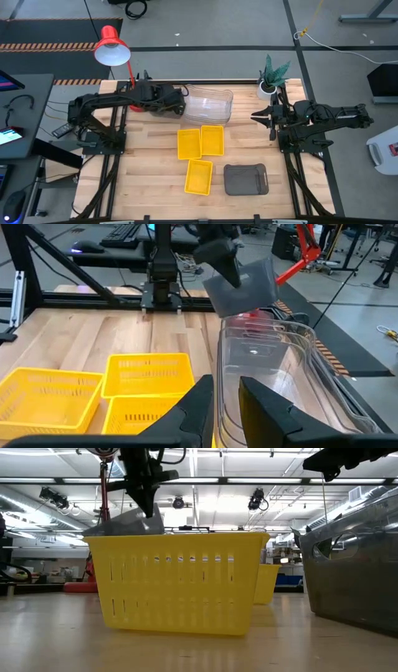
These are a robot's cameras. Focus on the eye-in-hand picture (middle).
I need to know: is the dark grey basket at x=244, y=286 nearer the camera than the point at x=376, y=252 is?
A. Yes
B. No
A. Yes
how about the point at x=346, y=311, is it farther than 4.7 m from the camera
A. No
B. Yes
A. No
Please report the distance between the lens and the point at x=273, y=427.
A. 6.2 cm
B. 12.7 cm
A. 6.2 cm
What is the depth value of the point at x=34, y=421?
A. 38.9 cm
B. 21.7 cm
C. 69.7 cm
A. 38.9 cm
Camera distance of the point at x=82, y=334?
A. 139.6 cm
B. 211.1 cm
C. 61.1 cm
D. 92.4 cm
C. 61.1 cm
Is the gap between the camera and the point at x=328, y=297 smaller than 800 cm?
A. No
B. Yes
B. Yes
